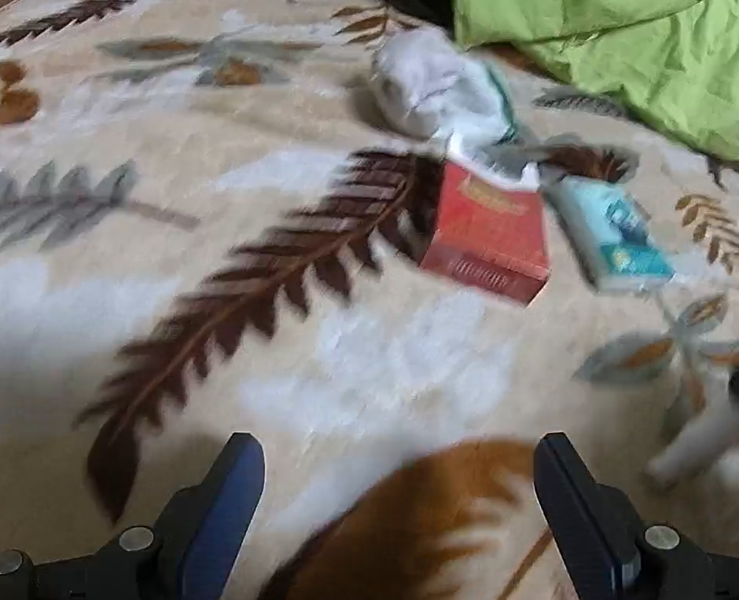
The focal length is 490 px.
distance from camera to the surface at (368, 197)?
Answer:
0.228 metres.
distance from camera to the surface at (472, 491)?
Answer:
0.148 metres.
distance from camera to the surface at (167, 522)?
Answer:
0.080 metres.
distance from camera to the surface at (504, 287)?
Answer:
0.208 metres.
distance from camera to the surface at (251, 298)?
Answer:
0.175 metres.
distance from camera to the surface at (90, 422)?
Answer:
0.128 metres.
